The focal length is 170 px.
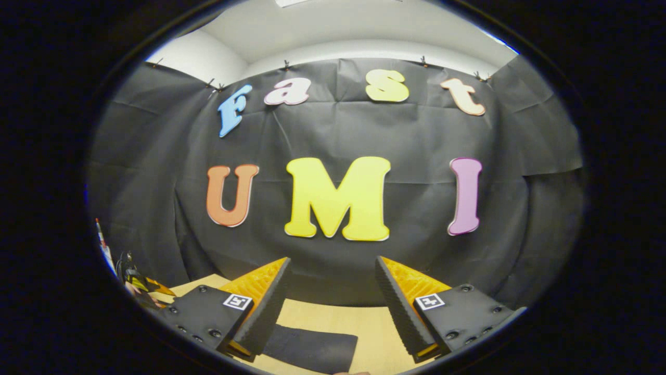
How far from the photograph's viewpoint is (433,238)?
0.496 meters

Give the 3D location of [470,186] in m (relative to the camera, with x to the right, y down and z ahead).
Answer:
(0.512, -0.021, 0.478)

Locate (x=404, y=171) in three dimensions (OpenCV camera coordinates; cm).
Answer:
(24.6, -8.0, 55.0)

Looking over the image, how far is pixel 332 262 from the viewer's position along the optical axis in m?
0.540

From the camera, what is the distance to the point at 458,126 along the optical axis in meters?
0.540

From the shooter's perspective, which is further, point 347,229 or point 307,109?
point 307,109

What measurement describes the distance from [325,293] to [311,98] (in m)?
0.959

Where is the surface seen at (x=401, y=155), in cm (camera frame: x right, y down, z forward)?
(24.6, -14.7, 56.5)

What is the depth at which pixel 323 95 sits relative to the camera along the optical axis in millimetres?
686

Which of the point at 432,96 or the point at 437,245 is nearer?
the point at 437,245

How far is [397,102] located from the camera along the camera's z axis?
0.631 m

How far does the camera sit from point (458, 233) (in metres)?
0.476

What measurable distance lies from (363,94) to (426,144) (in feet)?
1.291

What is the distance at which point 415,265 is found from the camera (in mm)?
501

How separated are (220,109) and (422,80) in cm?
121.5

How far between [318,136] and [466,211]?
0.658 metres

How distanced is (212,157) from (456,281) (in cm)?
133.0

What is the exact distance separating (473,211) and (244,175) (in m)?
0.939

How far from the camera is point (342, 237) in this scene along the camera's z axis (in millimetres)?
550

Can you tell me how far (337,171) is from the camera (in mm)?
592

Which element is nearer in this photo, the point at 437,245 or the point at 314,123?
the point at 437,245
